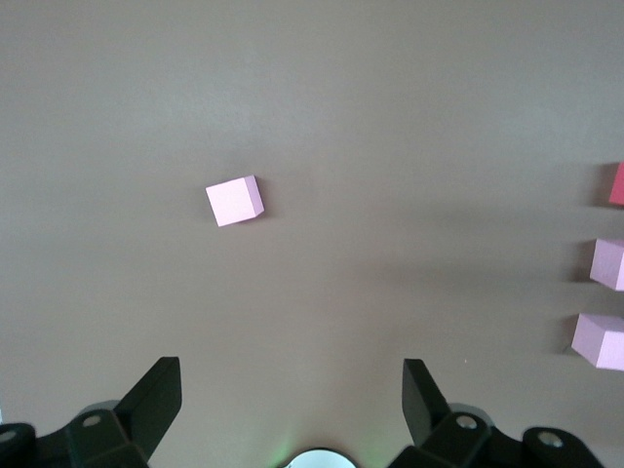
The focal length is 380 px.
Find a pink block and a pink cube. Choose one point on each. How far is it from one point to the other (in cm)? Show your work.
Pink block: at (235, 199), depth ~ 55.4 cm
Pink cube: at (607, 272), depth ~ 54.6 cm
Gap in the image plane ~ 55.4 cm
Depth gap = 55.4 - 54.6 = 0.8 cm
Distance = sqrt(gap in the image plane**2 + depth gap**2) = sqrt(55.4**2 + 0.8**2) = 55.4 cm
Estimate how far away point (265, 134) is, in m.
0.59
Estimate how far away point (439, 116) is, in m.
0.56
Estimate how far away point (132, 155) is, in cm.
61.8
